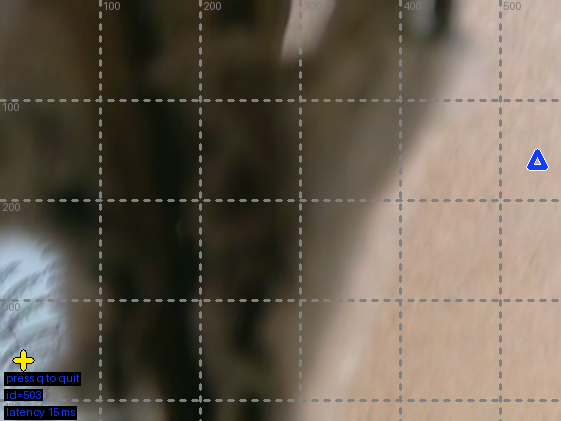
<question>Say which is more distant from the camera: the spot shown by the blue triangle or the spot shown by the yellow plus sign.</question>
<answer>The spot shown by the yellow plus sign is the more distant one.</answer>
